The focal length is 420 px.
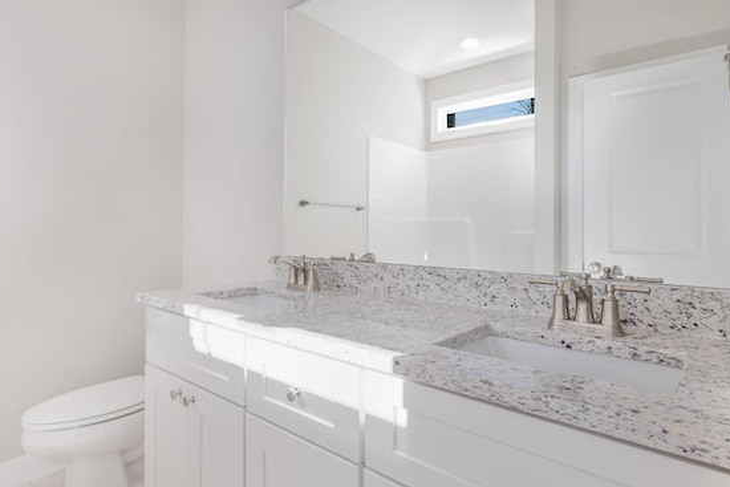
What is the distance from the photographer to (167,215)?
7.91ft

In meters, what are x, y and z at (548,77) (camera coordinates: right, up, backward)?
(0.51, 0.46, -1.14)

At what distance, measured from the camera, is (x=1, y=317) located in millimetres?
1885

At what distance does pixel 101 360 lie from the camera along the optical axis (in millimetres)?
2184

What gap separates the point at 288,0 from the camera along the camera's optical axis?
1.90 meters

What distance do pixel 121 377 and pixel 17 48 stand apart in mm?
1620

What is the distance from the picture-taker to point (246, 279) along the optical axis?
210 cm

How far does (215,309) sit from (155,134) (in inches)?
61.0

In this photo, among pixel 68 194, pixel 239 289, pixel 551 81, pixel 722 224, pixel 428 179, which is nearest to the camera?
pixel 722 224

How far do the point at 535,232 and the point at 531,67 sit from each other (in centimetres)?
47

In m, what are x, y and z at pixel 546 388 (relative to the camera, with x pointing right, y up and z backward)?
(0.27, -0.22, -0.62)

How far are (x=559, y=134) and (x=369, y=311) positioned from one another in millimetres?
721

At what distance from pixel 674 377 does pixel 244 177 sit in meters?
1.87

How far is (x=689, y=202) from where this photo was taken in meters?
0.93

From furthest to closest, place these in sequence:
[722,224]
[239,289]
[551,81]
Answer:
[239,289] → [551,81] → [722,224]

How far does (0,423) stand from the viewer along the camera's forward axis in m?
1.89

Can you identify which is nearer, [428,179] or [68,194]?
[428,179]

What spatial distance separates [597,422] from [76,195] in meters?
2.34

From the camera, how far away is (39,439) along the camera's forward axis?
1608mm

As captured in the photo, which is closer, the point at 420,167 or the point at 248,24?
the point at 420,167

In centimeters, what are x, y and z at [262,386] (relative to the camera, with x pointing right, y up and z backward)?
(-26, -36, -107)

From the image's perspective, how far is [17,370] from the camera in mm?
1928
